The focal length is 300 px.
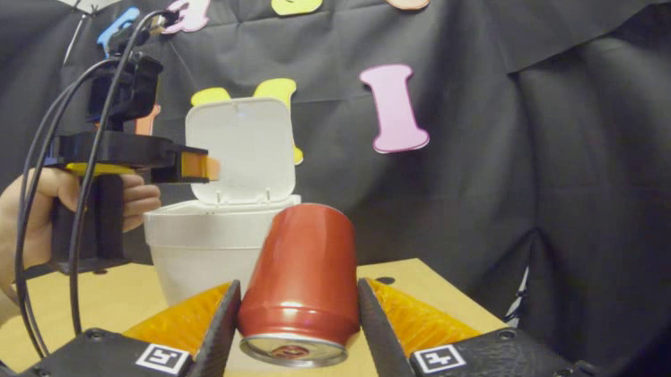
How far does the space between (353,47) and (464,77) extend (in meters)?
0.369

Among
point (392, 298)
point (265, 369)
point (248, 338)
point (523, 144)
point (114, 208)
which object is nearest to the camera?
point (248, 338)

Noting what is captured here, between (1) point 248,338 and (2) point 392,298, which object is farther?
(2) point 392,298

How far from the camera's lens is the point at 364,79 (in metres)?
0.796

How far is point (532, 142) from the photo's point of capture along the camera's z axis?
2.427 feet

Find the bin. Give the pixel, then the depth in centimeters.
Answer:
(202, 249), 29.0 centimeters

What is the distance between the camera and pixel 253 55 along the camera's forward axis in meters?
0.810

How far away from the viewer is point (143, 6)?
794 millimetres

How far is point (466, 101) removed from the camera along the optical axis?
0.783 meters

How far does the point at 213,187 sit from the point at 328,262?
0.397 m

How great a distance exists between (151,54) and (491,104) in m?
1.220

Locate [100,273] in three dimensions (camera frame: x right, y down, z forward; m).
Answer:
(-0.721, 0.338, 0.647)

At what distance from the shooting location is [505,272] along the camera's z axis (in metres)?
0.798

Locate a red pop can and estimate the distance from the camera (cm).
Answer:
(300, 276), 12.5 cm

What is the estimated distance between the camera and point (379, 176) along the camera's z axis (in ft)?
2.632

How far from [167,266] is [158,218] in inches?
2.68

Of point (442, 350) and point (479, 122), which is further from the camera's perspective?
point (479, 122)

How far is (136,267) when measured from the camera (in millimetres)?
759

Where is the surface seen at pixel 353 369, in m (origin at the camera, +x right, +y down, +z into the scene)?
(0.037, 0.314, 0.355)
